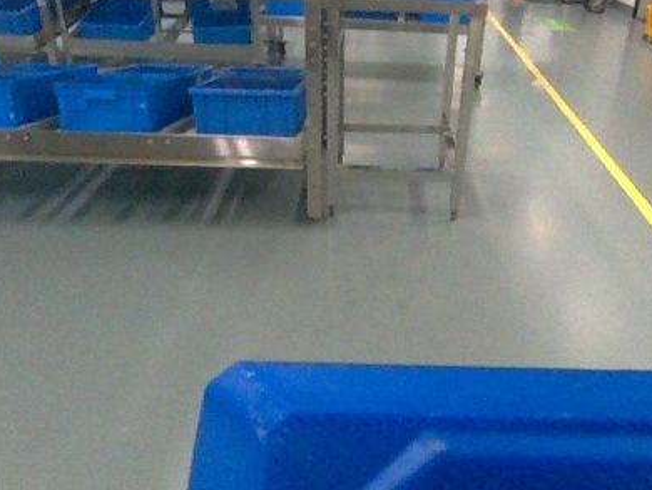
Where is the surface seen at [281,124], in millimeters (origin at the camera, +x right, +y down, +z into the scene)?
(-141, -393, 2282)

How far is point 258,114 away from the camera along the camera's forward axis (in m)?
2.272

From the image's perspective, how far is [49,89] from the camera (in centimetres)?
260.4

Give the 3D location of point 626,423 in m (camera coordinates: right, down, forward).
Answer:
(0.031, 0.018, 0.066)

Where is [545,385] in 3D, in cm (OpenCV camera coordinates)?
(2.5, 1.6, 7.5)

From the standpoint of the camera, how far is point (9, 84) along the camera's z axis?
235.3 centimetres

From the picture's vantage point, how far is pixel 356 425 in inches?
2.81

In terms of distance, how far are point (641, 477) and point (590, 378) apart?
0.079 feet

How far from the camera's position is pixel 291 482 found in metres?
0.069

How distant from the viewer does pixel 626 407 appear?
0.070 metres

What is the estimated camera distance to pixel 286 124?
2281 mm

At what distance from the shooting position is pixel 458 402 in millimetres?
72

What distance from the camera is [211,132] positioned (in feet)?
7.571
